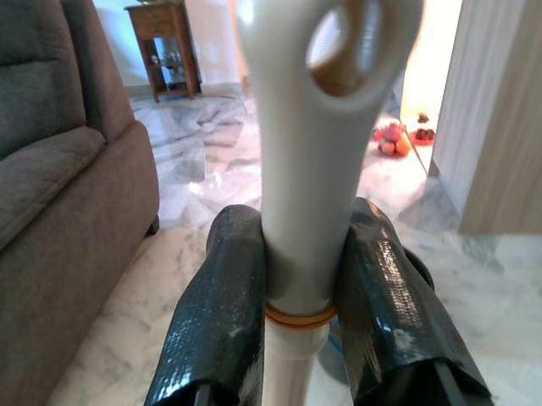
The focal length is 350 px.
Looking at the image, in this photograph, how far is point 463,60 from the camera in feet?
3.762

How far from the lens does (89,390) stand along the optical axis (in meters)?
0.867

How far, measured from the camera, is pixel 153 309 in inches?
41.29

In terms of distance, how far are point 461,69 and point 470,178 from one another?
37.6 cm

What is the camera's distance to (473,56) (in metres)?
1.070

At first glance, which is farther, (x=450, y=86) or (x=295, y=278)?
(x=450, y=86)

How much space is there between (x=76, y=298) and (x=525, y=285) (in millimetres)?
1214

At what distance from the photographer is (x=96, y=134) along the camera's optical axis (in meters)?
0.933

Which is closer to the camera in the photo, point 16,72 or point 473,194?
point 16,72

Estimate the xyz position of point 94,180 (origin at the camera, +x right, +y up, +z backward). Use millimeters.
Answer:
(-466, 54, -892)

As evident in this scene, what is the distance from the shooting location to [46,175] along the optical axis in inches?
30.94

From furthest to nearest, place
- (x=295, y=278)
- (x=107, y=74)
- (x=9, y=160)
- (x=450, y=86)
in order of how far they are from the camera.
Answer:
(x=450, y=86) > (x=107, y=74) > (x=9, y=160) > (x=295, y=278)

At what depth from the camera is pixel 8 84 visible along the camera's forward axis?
2.699 feet

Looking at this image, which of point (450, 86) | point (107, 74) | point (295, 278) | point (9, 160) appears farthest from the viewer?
point (450, 86)

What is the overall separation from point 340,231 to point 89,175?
0.942 meters

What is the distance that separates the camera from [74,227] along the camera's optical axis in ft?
2.732

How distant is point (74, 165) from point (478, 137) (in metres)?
1.128

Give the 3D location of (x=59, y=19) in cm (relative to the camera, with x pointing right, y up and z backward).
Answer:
(-53.0, 45.0, -84.8)

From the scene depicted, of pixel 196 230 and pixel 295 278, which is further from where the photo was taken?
pixel 196 230

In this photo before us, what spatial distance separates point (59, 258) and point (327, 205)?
90.1cm

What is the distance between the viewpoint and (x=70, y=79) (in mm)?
872

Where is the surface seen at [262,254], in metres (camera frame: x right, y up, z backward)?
(-0.003, -0.012, -0.077)

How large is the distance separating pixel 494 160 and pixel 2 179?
1.278 meters
